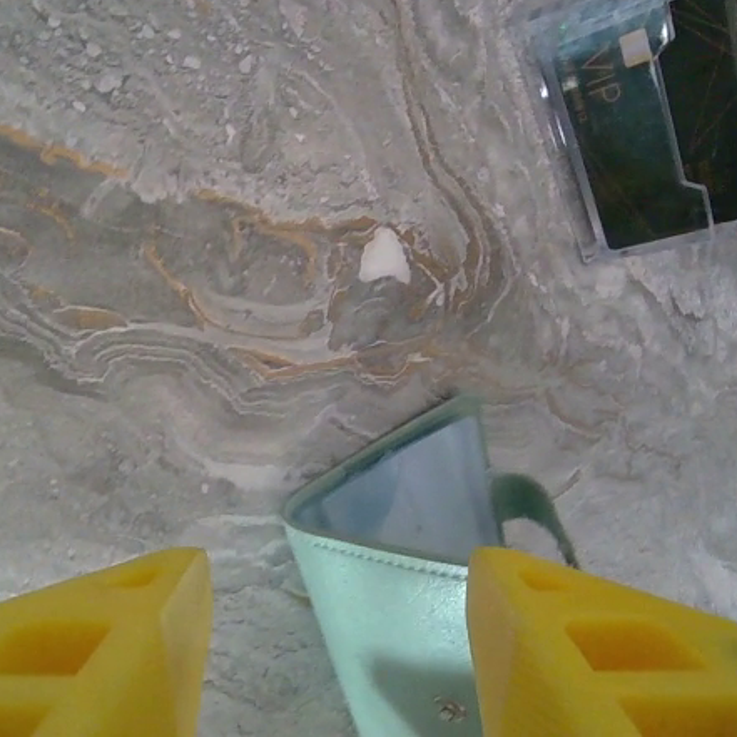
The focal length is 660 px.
**If the two objects switched spots, which would shift right in the camera's view, the small white chip at (383, 256) or the dark card at (657, 101)?**
the small white chip

**After giving the photo a quarter turn to the right, is the gripper above or below the dark card at (657, 101)?**
above

